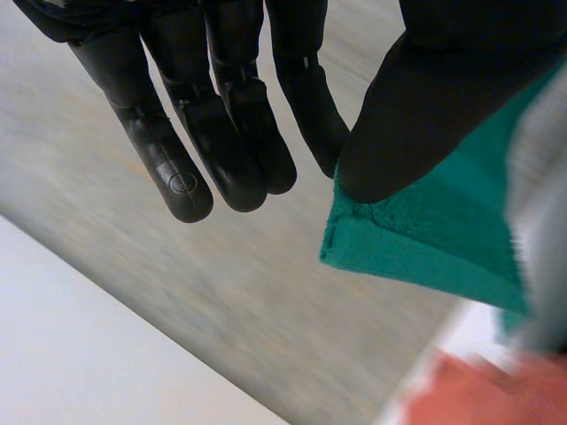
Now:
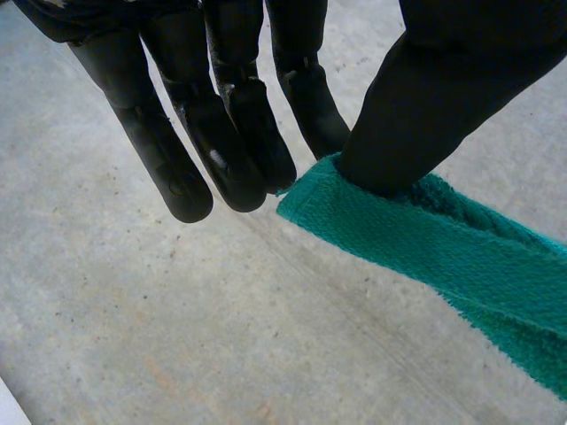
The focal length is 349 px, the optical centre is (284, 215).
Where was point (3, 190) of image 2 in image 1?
out of view
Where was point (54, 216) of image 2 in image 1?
out of view
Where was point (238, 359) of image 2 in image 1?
hidden
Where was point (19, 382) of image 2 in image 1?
[17, 210]
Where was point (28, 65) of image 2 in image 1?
out of view
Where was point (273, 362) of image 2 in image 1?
hidden
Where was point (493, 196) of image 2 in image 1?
out of view
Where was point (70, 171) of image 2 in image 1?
out of view
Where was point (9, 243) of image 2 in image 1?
out of view
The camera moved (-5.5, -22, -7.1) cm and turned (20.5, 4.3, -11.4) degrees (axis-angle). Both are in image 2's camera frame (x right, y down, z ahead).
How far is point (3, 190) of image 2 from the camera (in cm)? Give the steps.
Same point in image 1: out of view, so can't triangulate
Estimated depth ≈ 84.1 cm
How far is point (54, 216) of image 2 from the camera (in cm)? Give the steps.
Same point in image 1: out of view, so can't triangulate
Estimated depth ≈ 81.2 cm
